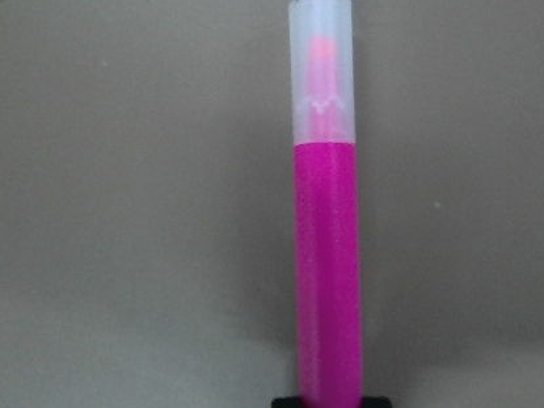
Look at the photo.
Operator: Check whether the distance from the camera to the spot at x=240, y=180 is below 110 millimeters.
Robot: No
Operator: Check whether the distance from the camera to the spot at x=466, y=286 is below 70 millimeters.
Robot: No
Operator: Check whether the distance from the camera to the spot at x=469, y=95 is below 100 millimeters.
Robot: No
Operator: Check whether the distance from the camera to the spot at x=531, y=190 is below 400 millimeters.
Robot: Yes
Operator: Check whether the distance from the camera to the spot at x=88, y=28 is below 300 millimeters.
Robot: Yes
